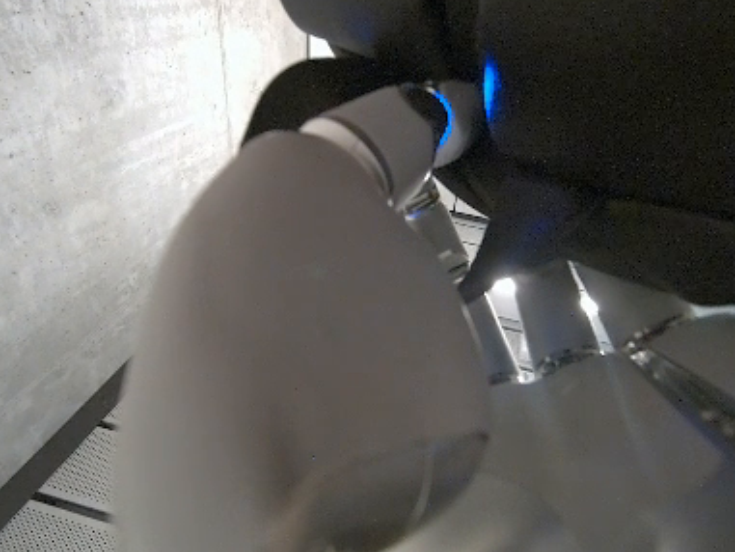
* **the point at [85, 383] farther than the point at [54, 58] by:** 0.27 metres.
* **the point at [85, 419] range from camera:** 1.26 metres.
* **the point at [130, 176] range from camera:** 1.29 metres.
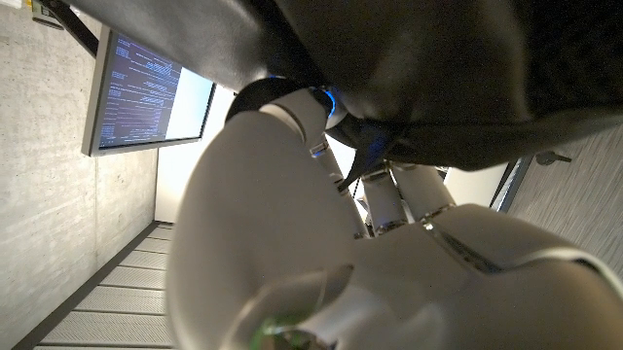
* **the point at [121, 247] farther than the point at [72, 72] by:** 0.66 metres.
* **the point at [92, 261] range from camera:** 1.47 metres.
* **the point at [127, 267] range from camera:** 1.62 metres.
